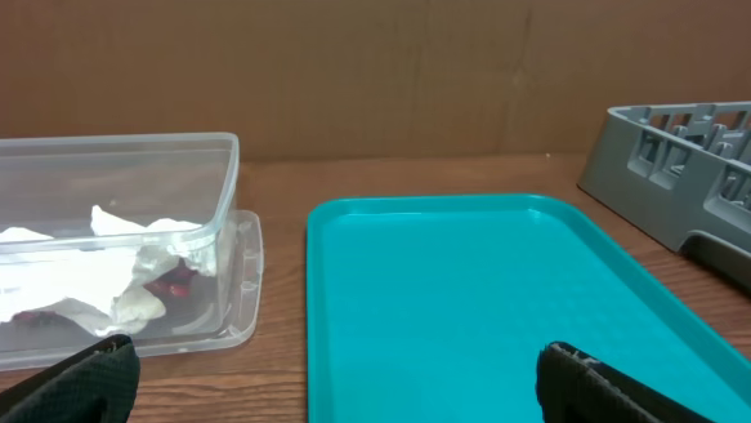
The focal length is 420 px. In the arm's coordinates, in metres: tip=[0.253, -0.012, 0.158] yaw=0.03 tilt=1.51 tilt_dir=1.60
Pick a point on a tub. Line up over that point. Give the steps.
Tub: at (204, 286)
Going straight down, the gripper lands: below the picture
Error right in the picture ~ -0.092 m
Error up in the picture ~ 0.164 m
Picture right, in the arm's axes = (cos(yaw), sin(yaw)) = (cos(0.03), sin(0.03)) = (1.000, 0.030)
Picture up, in the arm's axes = (-sin(yaw), cos(yaw)) = (-0.030, 1.000)
Move = error right * picture right + error up * picture up = -0.092 * (1.000, 0.030) + 0.164 * (-0.030, 1.000) = (-0.097, 0.161) m
Target = tip + move = (0.253, -0.012) + (-0.097, 0.161) = (0.156, 0.149) m
Length of the move = sqrt((-0.097)**2 + 0.161**2) = 0.188 m
Lined up before moving (within 0.02 m)? 0.188 >= 0.02, so no
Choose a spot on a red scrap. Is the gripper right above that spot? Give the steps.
Red scrap: at (174, 283)
Going straight down, the gripper lands: below the picture
Error right in the picture ~ -0.109 m
Error up in the picture ~ 0.158 m
Picture right, in the arm's axes = (cos(yaw), sin(yaw)) = (cos(0.03), sin(0.03)) = (1.000, 0.030)
Picture up, in the arm's axes = (-sin(yaw), cos(yaw)) = (-0.030, 1.000)
Move = error right * picture right + error up * picture up = -0.109 * (1.000, 0.030) + 0.158 * (-0.030, 1.000) = (-0.114, 0.155) m
Target = tip + move = (0.253, -0.012) + (-0.114, 0.155) = (0.139, 0.143) m
Length of the move = sqrt((-0.114)**2 + 0.155**2) = 0.192 m
Lined up (within 0.02 m)? 0.192 >= 0.02, so no
